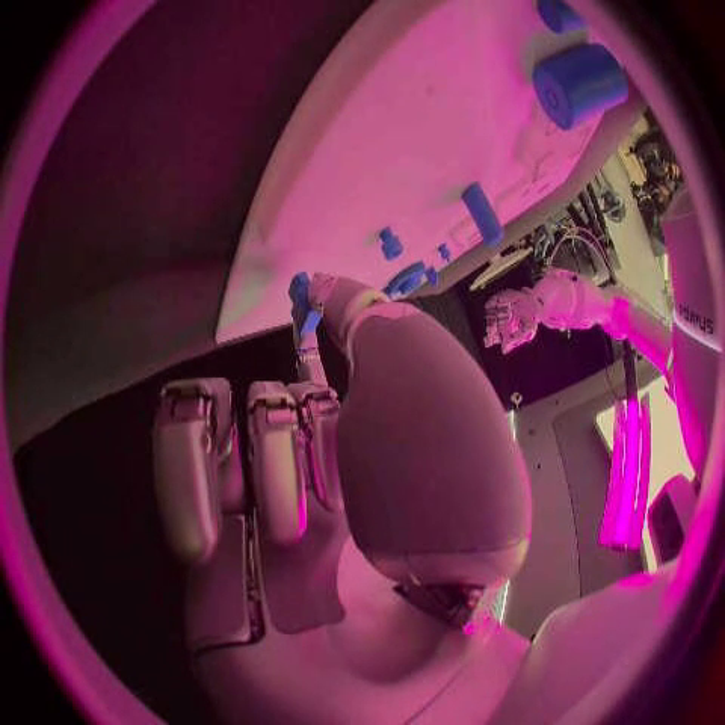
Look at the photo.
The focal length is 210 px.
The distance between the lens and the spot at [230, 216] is 7 cm.
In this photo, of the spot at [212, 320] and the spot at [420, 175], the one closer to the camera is the spot at [420, 175].
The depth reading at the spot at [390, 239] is 12 cm.
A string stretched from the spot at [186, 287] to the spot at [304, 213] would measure 8 cm.
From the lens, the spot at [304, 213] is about 8 cm away.
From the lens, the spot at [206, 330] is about 14 cm away.
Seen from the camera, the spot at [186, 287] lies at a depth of 9 cm.
